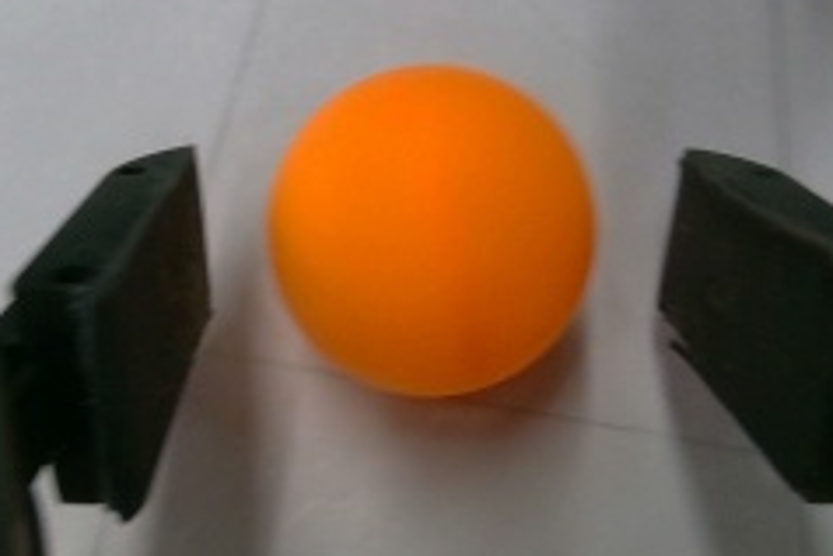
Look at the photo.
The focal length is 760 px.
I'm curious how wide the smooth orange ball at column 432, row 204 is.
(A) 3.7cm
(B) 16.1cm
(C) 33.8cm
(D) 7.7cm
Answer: (A) 3.7cm
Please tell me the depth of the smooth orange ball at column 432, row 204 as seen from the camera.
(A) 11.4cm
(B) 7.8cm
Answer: (B) 7.8cm
